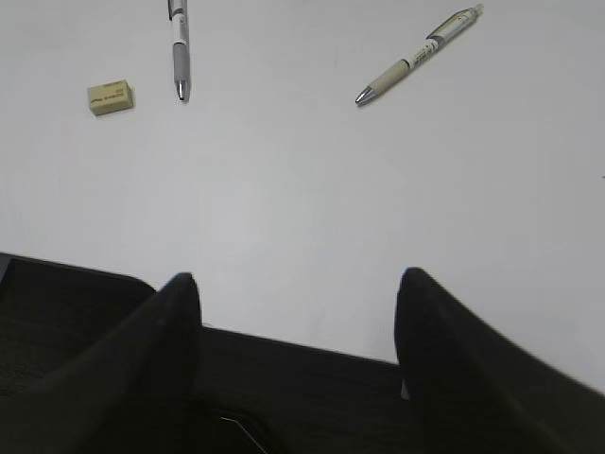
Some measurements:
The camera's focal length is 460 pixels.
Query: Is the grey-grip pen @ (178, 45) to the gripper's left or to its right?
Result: I'd say left.
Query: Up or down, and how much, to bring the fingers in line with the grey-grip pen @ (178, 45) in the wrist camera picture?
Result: That's 0.036 m up, gripper frame.
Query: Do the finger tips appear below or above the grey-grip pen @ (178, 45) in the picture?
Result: In the picture, the finger tips are below the grey-grip pen @ (178, 45).
